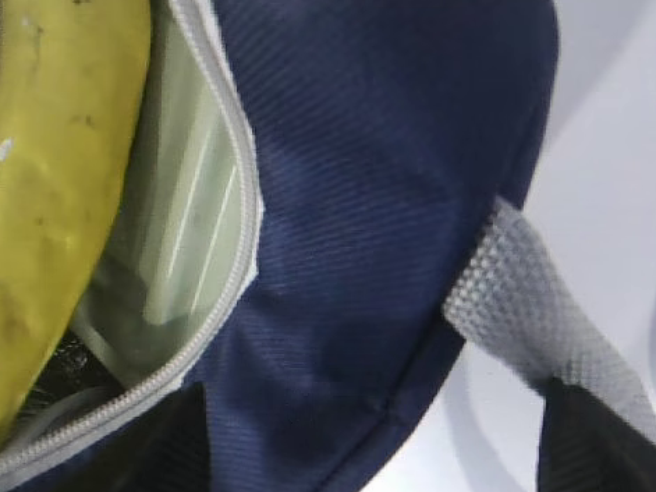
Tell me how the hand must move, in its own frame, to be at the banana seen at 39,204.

7.7 centimeters left, 2.4 centimeters up, 6.0 centimeters forward

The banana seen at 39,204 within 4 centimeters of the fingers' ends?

no

